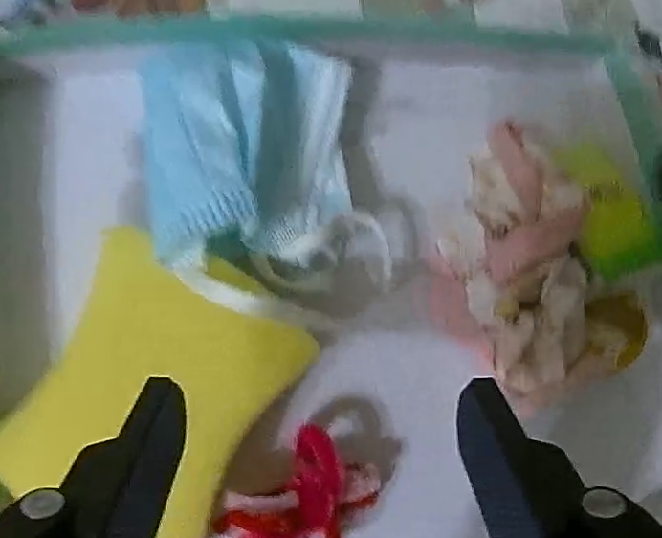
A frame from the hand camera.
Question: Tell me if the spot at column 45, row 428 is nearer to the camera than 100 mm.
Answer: no

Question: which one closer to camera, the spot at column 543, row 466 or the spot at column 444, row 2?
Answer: The closer one is the spot at column 543, row 466.

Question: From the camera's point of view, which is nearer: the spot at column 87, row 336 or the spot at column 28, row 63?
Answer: The spot at column 87, row 336, by the look of it.

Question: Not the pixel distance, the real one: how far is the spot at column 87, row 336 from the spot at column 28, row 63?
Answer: Somewhere around 111 mm.

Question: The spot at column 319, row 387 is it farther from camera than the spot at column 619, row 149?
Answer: no

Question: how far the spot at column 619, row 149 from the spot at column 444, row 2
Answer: Best guess: 115 mm.

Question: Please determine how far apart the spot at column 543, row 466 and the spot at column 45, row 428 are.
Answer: roughly 136 mm

